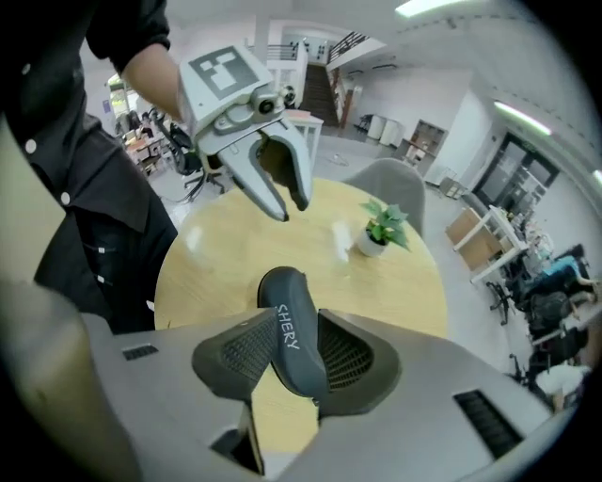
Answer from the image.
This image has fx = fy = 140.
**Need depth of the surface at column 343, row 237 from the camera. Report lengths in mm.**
295

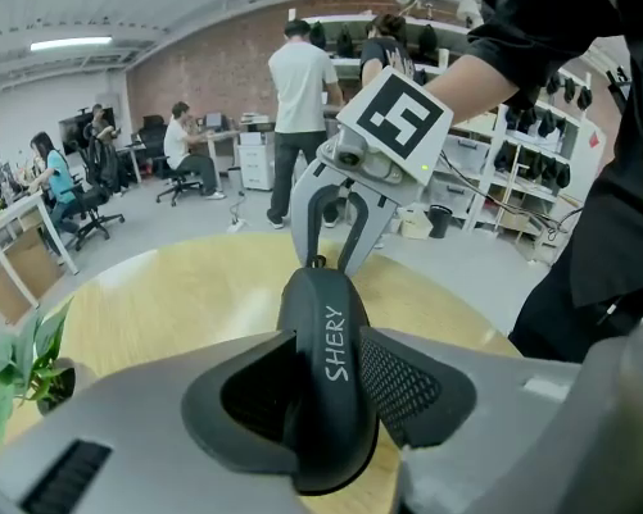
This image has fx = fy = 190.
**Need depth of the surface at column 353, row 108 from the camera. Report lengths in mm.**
129

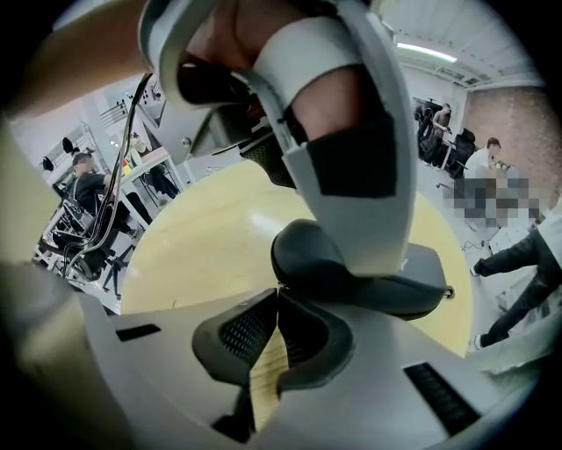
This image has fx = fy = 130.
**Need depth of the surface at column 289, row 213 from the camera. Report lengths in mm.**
207

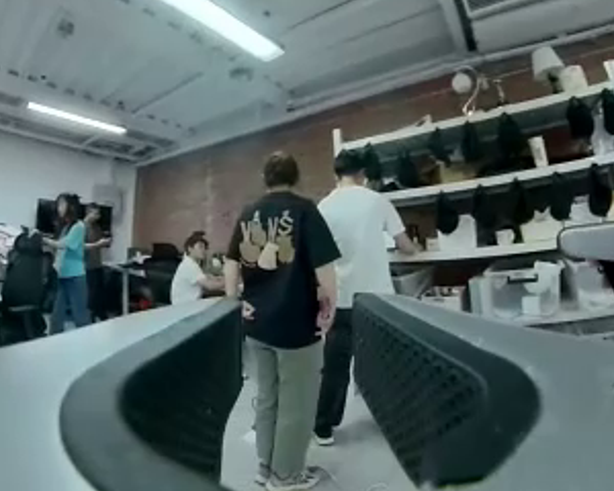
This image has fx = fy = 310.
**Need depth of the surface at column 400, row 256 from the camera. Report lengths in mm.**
2187

